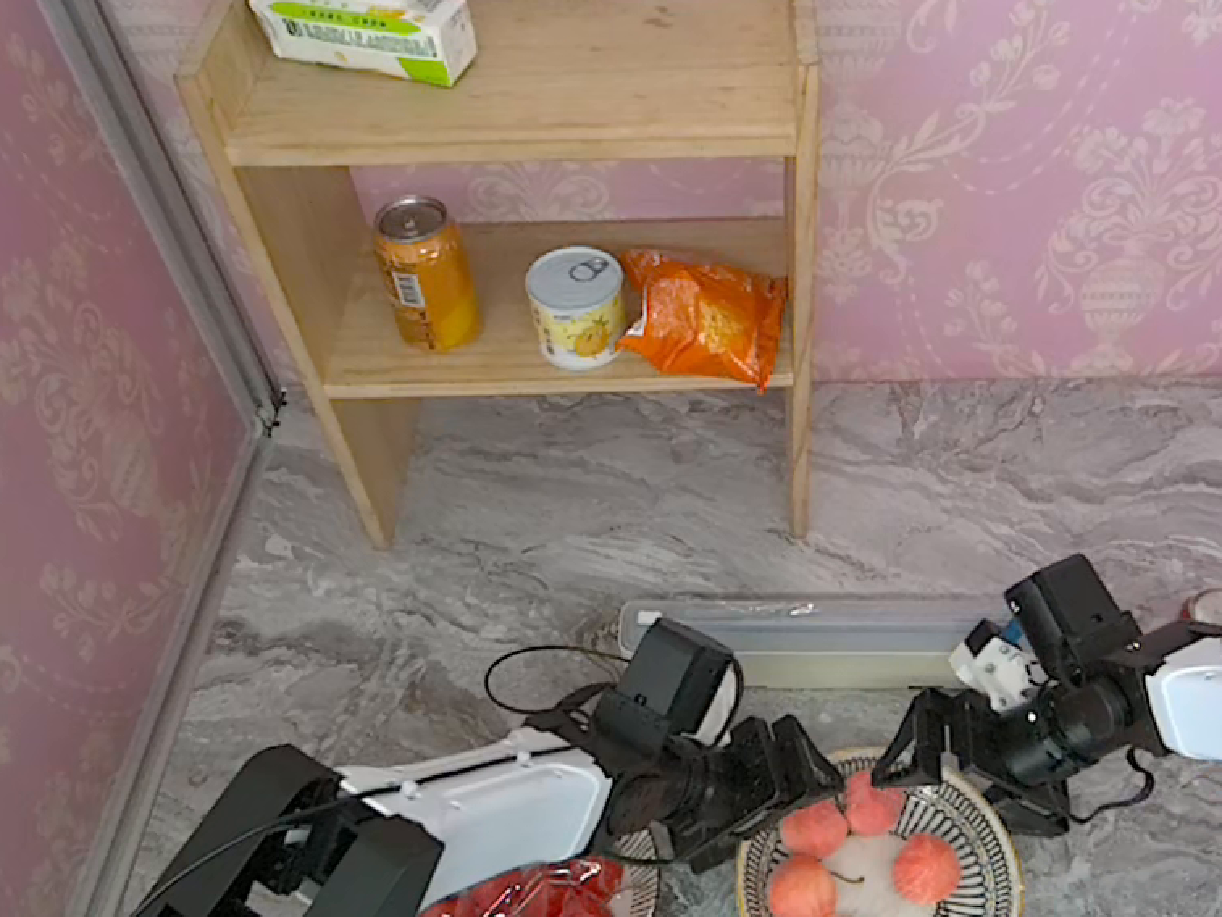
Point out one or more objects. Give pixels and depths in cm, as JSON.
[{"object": "striped plate of peaches", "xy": [882, 901], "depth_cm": 88.8}, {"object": "white yellow snack cup", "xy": [577, 294], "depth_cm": 92.3}, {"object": "orange chip bag", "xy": [688, 318], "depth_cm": 92.2}, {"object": "wooden two-tier shelf", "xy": [289, 94], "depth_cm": 82.1}, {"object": "red soda can", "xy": [1216, 604], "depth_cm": 92.8}, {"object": "white green carton box", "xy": [385, 26], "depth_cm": 79.3}]
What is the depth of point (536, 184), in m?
1.07
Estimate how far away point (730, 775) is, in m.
0.81
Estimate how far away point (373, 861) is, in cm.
47.9
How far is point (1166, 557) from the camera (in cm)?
109.6
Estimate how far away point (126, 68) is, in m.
0.96
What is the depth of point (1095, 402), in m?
1.23
